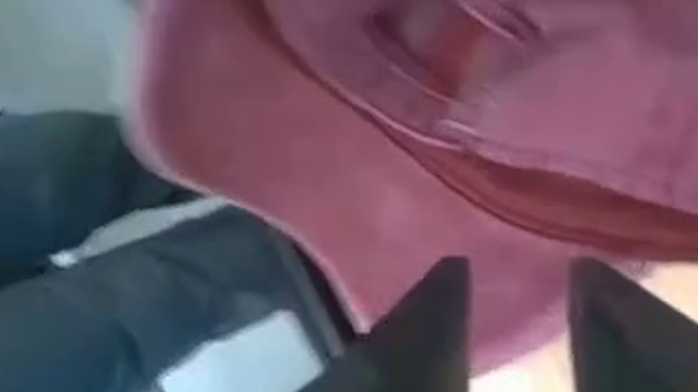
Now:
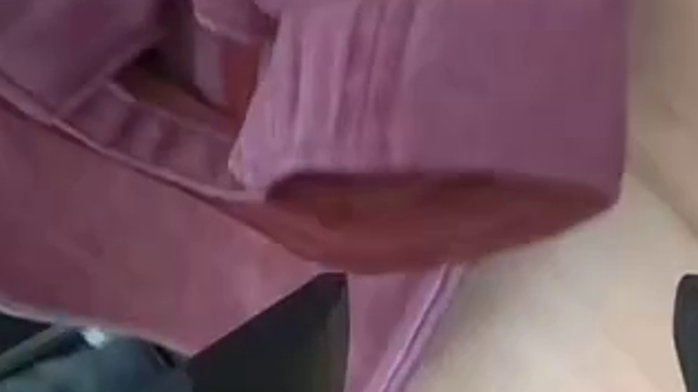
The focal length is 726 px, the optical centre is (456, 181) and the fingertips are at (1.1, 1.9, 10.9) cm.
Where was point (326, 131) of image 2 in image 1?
[619, 161]
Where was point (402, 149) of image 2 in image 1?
[683, 196]
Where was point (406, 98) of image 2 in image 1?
[696, 162]
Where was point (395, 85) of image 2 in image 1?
[689, 150]
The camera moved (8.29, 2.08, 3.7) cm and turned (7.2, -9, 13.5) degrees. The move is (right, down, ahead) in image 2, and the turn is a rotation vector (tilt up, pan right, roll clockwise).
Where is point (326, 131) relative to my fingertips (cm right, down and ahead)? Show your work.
In image 1: (619, 161)
Lens distortion: small
Without the rotation = (619, 161) rotated by (-7.2, 9, -13.5) degrees = (745, 200)
Shift in x = 745 − 326 = 419 px
Pixels from centre = 745 − 456 = 289 px
Depth = (focal length × move right − pixels from centre × move ahead) / shift = (726 × 8.29 − 289 × 3.7) / 419 = (6018.54 − 1069.3) / 419 = 4949.24 / 419 = 11.8 cm
Right of the camera = (x − centre x) × depth / focal length = (326 − 456) × 11.8 / 726 = -2.1 cm
Down from the camera = (y − centre y) × depth / focal length = (131 − 181) × 11.8 / 726 = -0.8 cm
Offset = (right, down, depth) − fingertips = (-2.1, -0.8, 11.8) − (1.1, 1.9, 10.9) = (-3.2, -2.7, 0.9) cm
Would closing now pinch that exact spot? no
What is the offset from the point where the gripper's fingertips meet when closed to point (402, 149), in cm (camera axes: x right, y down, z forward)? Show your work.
In image 1: (683, 196)
Lens distortion: small
Without the rotation = (683, 196) rotated by (-7.2, 9, -13.5) degrees = (825, 220)
Shift in x = 825 − 402 = 423 px
Pixels from centre = 825 − 456 = 369 px
Depth = (focal length × move right − pixels from centre × move ahead) / shift = (726 × 8.29 − 369 × 3.7) / 423 = (6018.54 − 1365.3) / 423 = 4653.24 / 423 = 11.0 cm
Right of the camera = (x − centre x) × depth / focal length = (402 − 456) × 11.0 / 726 = -0.8 cm
Down from the camera = (y − centre y) × depth / focal length = (149 − 181) × 11.0 / 726 = -0.5 cm
Offset = (right, down, depth) − fingertips = (-0.8, -0.5, 11.0) − (1.1, 1.9, 10.9) = (-1.9, -2.4, 0.1) cm
Would closing now pinch that exact spot? no
